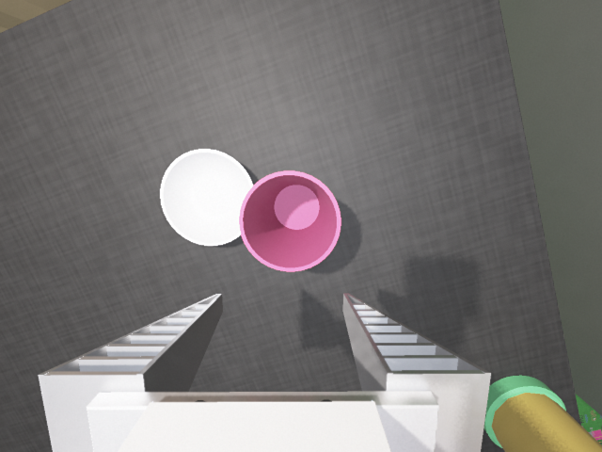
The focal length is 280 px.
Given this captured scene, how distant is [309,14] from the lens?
0.271 metres

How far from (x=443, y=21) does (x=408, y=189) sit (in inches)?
6.28

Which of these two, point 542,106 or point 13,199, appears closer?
point 13,199

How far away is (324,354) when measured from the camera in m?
0.340

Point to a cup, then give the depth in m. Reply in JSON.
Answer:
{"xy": [290, 220], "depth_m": 0.307}

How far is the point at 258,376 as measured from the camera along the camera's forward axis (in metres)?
0.350

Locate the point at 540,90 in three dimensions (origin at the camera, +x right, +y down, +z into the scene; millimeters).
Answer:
(482, -272, 570)

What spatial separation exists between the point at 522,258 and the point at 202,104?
378mm

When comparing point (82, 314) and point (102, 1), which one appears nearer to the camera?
point (102, 1)

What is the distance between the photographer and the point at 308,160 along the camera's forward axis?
29.7 cm

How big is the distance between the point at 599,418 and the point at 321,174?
5.218 feet

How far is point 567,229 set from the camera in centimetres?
61.3

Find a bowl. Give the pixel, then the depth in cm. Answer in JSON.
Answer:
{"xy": [205, 196], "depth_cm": 30.6}

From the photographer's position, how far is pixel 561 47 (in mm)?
500

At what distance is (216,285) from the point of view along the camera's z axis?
32.9 cm

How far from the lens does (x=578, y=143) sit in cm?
52.7

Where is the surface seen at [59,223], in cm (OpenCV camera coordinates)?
(-27.6, -0.3, 32.3)

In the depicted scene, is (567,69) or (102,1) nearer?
(102,1)

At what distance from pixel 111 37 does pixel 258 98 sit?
157 millimetres
